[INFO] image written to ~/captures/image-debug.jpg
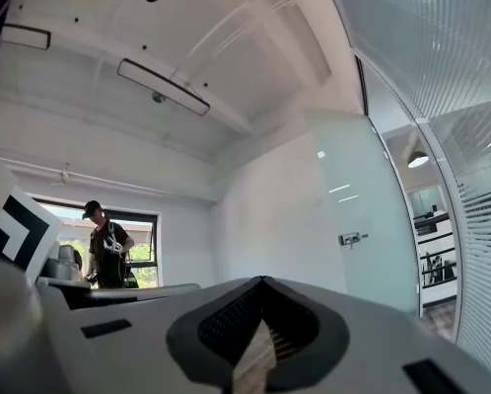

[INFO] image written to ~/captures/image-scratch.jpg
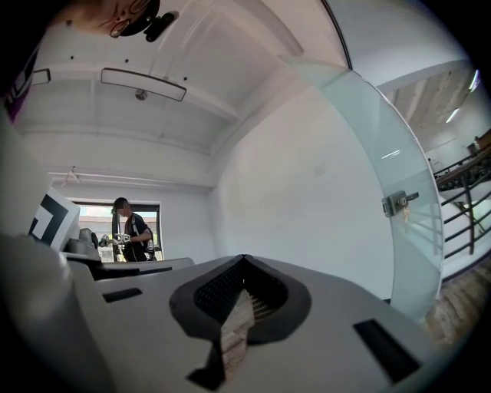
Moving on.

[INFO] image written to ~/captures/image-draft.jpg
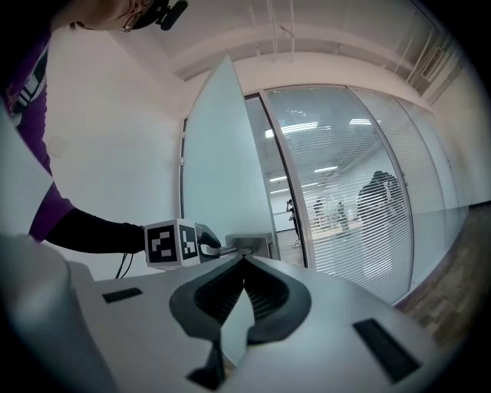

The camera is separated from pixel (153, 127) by 0.75m.
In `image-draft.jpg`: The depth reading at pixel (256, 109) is 0.93m.
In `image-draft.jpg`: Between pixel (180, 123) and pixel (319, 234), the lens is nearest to pixel (319, 234).
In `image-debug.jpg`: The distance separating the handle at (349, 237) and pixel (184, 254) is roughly 2.60m.
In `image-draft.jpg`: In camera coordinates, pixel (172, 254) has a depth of 0.14m.
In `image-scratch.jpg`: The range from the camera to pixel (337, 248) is 0.85m.
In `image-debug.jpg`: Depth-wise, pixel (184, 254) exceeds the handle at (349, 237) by 1.67m.
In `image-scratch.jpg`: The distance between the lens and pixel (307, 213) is 1.09m.
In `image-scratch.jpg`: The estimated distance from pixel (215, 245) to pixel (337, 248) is 2.13m.
